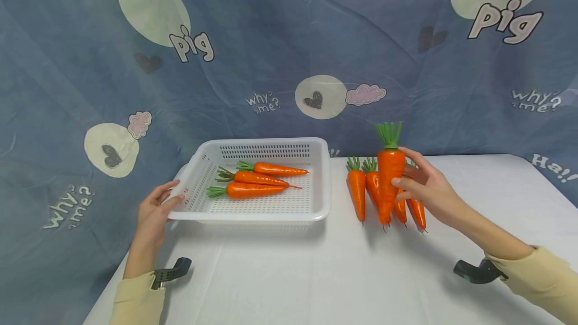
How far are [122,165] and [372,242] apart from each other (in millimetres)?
573

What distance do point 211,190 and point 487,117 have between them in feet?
2.398

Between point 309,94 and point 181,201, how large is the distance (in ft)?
1.305

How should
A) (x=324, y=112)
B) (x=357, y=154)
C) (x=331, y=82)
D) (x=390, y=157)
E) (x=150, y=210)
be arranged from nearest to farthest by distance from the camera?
(x=390, y=157)
(x=150, y=210)
(x=331, y=82)
(x=324, y=112)
(x=357, y=154)

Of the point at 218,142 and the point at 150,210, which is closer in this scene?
the point at 150,210

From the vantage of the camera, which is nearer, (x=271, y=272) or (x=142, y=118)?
(x=271, y=272)

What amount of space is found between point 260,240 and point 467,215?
386 mm

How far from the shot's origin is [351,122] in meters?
0.580

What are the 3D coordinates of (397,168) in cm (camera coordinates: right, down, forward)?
(17.0, 1.1, 37.0)

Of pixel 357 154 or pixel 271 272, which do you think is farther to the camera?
pixel 357 154

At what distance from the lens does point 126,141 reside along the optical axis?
0.489m

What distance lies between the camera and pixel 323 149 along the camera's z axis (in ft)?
1.805

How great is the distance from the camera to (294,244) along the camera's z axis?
1.561 feet

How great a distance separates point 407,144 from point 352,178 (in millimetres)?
218

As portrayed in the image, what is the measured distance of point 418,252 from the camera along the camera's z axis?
446 mm

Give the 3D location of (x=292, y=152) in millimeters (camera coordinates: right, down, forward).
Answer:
(-11, -31, 611)

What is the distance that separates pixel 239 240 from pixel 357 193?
0.300 metres

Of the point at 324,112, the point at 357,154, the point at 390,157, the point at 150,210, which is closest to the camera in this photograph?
the point at 390,157

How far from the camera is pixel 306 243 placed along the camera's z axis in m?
0.478

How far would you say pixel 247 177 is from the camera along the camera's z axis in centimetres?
57.9

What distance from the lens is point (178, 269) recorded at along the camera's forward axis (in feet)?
1.311

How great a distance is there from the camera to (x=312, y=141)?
602 mm

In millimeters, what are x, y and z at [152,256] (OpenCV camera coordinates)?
(-263, 191, 400)
